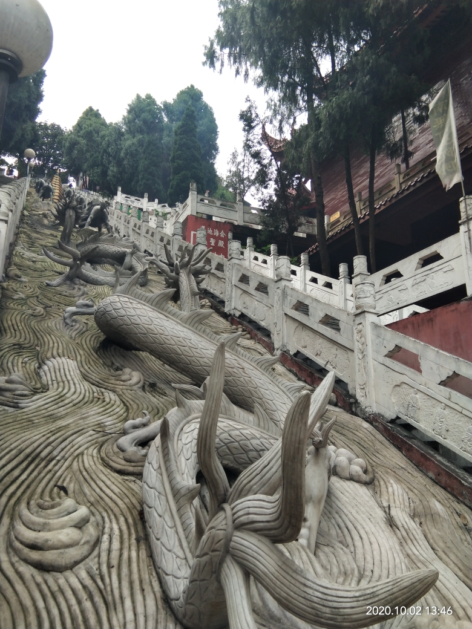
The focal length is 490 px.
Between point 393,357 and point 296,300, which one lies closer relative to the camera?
point 393,357

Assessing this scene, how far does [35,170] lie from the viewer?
33.7 m

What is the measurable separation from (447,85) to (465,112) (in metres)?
4.04

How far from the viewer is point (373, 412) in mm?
5211

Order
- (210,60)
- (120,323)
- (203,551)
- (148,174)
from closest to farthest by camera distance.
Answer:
(203,551) → (120,323) → (210,60) → (148,174)

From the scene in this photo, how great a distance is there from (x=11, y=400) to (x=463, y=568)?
3408 mm

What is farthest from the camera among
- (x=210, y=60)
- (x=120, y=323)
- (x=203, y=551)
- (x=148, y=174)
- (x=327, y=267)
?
(x=148, y=174)

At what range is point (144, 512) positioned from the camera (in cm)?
279

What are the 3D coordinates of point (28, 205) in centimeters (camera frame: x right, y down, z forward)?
(-698, -368, 1648)

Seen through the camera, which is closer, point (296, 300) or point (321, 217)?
point (296, 300)

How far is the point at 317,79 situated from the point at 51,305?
9.88 meters

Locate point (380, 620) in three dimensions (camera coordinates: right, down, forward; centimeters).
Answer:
(50, 106, 169)

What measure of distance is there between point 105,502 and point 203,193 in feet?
90.4

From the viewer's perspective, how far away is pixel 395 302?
7.25 meters

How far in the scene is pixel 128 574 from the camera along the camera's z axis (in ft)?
7.93

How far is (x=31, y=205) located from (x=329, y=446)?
52.7ft

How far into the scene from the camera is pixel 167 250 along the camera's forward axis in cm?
761

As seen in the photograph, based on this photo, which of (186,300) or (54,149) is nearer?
(186,300)

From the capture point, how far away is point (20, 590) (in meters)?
2.15

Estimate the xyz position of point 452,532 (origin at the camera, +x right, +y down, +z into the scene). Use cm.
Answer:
(153, 155, 347)

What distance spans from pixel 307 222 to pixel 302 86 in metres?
6.00

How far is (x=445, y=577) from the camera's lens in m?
2.92

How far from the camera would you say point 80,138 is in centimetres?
3431
